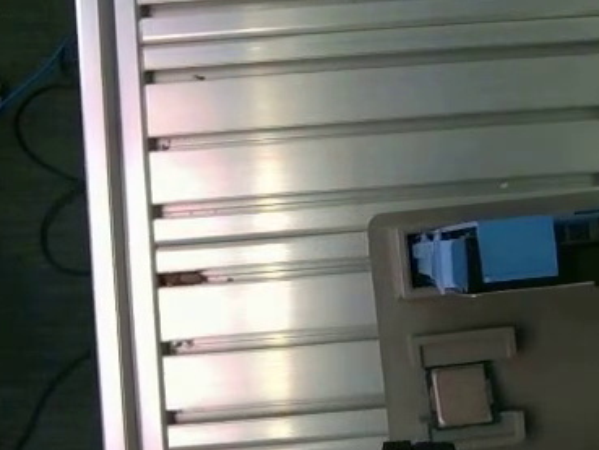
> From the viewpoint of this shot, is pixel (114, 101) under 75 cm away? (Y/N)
Y.
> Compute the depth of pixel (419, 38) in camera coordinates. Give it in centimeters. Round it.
Around 38 cm.
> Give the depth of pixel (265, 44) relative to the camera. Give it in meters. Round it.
Around 0.39 m.
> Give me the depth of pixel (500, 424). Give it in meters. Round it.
Around 0.35 m.
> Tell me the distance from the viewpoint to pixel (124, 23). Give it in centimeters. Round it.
Around 39 cm.
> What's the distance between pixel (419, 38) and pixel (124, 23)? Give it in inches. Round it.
Around 7 in.
